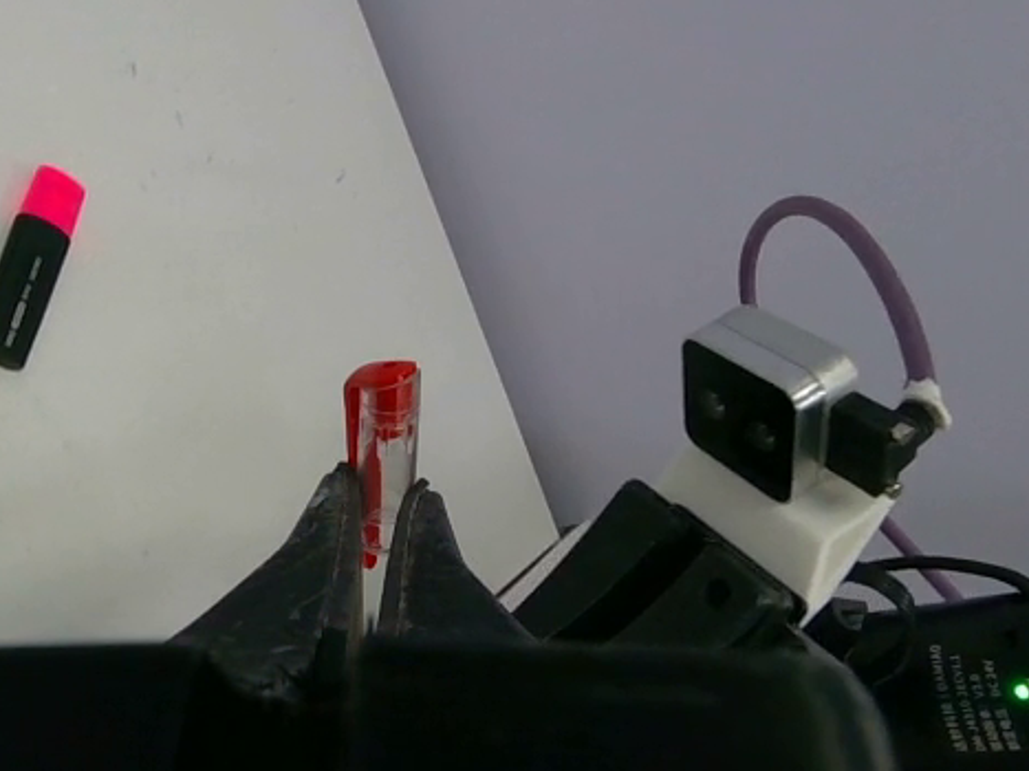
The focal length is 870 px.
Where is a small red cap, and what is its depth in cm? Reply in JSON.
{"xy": [382, 419], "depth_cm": 13.6}
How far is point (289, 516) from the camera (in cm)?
50.1
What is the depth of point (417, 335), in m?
0.664
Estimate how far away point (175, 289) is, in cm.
48.2
